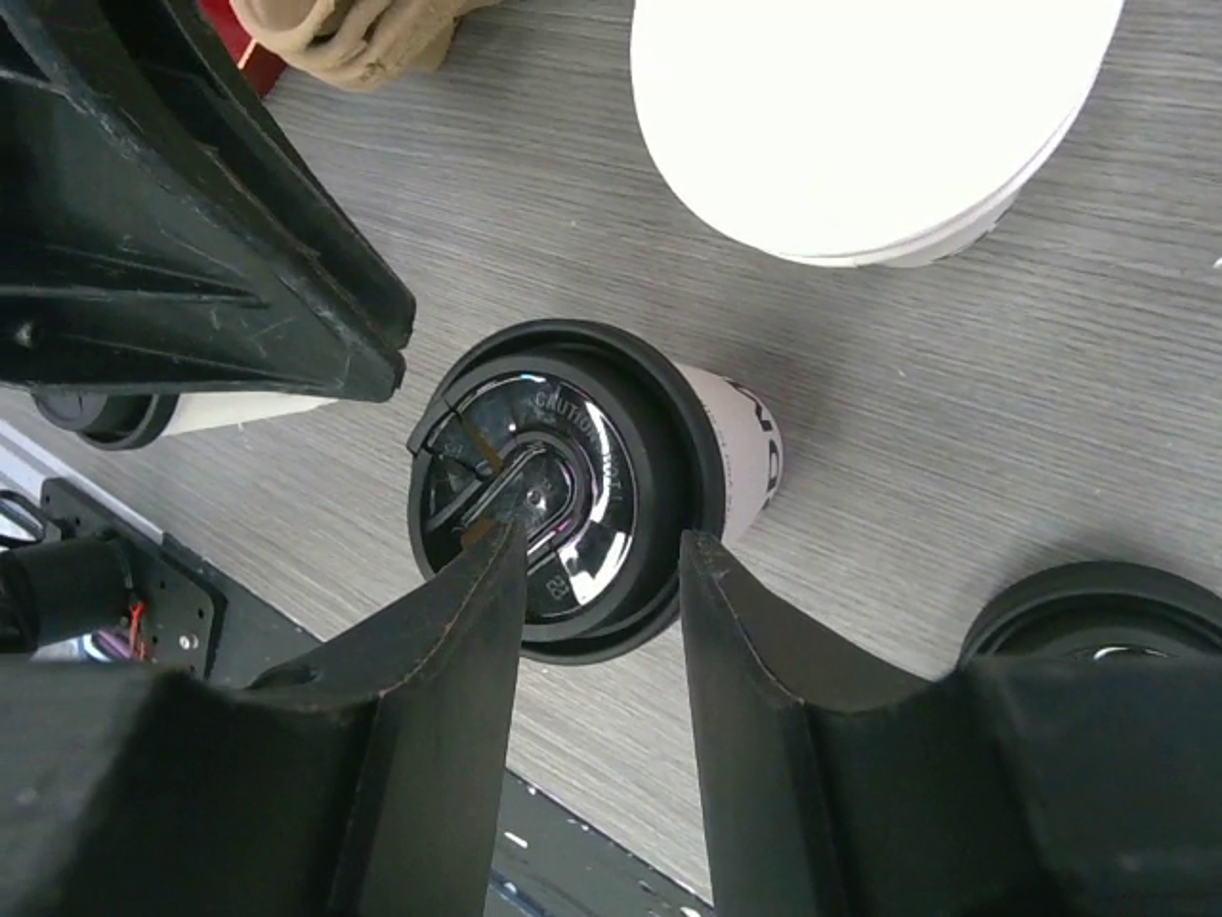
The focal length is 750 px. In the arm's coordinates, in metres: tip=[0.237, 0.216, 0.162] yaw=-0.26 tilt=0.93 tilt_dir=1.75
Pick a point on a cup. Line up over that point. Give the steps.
Cup: pixel (566, 430)
Where the gripper would land: (646, 533)
Offset right in the picture ≈ -0.021 m
Offset up in the picture ≈ 0.022 m
Picture right, in the arm's axes = (cos(yaw), sin(yaw)) = (cos(-0.26), sin(-0.26)) = (0.966, -0.257)
Picture up, in the arm's axes = (-sin(yaw), cos(yaw)) = (0.257, 0.966)
Move = offset right × picture right + offset up × picture up = -0.021 × (0.966, -0.257) + 0.022 × (0.257, 0.966) = (-0.015, 0.027) m
Target = tip + move = (0.237, 0.216) + (-0.015, 0.027) = (0.222, 0.243) m
Distance to move = √((-0.015)² + 0.027²) = 0.031 m
Lined up already (within 0.02 m)? 0.031 ≥ 0.02, so no
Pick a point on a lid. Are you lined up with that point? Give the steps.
Lid: pixel (829, 128)
Where the gripper would land: (646, 533)
Offset right in the picture ≈ 0.039 m
Offset up in the picture ≈ 0.081 m
Picture right, in the arm's axes = (cos(yaw), sin(yaw)) = (cos(-0.26), sin(-0.26)) = (0.966, -0.257)
Picture up, in the arm's axes = (-sin(yaw), cos(yaw)) = (0.257, 0.966)
Move = offset right × picture right + offset up × picture up = 0.039 × (0.966, -0.257) + 0.081 × (0.257, 0.966) = (0.058, 0.068) m
Target = tip + move = (0.237, 0.216) + (0.058, 0.068) = (0.295, 0.284) m
Distance to move = √(0.058² + 0.068²) = 0.089 m
Lined up (within 0.02 m)? 0.089 ≥ 0.02, so no
